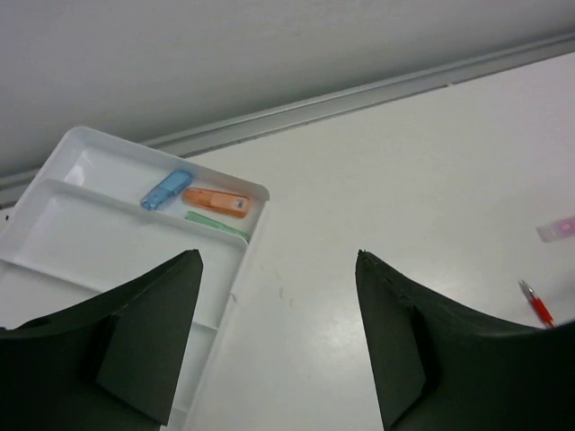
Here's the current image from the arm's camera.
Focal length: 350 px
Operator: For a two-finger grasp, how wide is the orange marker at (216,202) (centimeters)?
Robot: Approximately 3 cm.
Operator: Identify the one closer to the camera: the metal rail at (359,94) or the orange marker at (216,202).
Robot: The orange marker sits closer.
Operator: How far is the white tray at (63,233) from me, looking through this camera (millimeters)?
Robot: 422 mm or so.
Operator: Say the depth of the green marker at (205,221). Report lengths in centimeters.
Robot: The green marker at (205,221) sits about 43 cm away.
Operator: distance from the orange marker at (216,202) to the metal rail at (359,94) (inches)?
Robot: 12 in
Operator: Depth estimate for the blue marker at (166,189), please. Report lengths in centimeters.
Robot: It's 44 cm away.
